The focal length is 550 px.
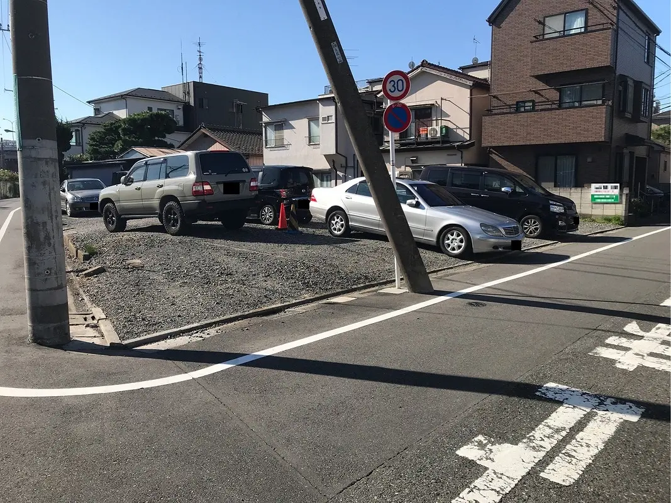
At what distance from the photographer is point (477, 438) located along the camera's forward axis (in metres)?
3.50

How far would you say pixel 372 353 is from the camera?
517 centimetres

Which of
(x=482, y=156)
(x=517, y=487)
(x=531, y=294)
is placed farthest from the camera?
(x=482, y=156)

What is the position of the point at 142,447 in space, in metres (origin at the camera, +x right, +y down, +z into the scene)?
(-1.21, 1.23, 3.42)

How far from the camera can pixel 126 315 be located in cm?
657

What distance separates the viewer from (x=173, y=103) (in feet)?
179

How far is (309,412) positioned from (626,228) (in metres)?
17.3

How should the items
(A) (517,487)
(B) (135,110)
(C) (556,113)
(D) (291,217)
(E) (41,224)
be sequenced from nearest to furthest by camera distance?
1. (A) (517,487)
2. (E) (41,224)
3. (D) (291,217)
4. (C) (556,113)
5. (B) (135,110)

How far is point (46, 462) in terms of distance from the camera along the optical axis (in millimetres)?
3250

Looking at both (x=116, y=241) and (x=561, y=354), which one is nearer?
(x=561, y=354)

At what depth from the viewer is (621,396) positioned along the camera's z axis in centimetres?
413

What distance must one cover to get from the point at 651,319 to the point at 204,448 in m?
5.40

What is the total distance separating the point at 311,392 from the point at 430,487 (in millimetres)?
1501

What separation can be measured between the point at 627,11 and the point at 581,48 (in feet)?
9.98

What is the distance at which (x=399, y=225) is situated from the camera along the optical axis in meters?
7.64

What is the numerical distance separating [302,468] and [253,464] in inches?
11.5

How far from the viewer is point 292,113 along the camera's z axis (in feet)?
108

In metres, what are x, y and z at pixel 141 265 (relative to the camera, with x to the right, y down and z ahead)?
(-3.24, 0.23, 9.12)

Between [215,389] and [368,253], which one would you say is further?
[368,253]

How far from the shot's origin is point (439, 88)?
2723 cm

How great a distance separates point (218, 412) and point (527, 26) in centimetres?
2518

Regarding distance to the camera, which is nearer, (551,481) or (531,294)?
(551,481)

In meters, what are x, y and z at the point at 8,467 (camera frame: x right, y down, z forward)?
(-1.91, 1.26, 3.19)
